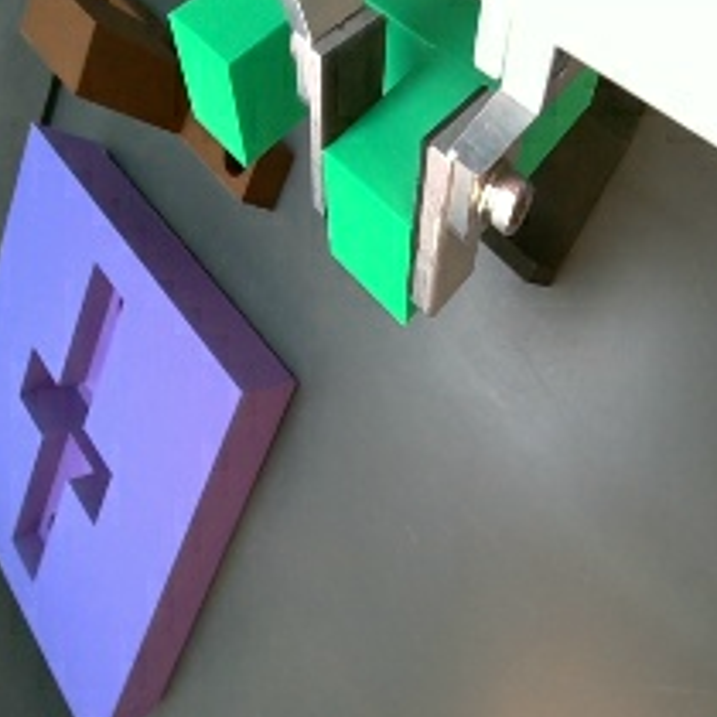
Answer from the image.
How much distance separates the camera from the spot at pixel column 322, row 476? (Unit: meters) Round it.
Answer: 0.32 m
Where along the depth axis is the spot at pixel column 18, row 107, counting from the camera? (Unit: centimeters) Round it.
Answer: 43 cm
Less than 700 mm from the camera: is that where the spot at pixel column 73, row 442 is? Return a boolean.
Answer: true
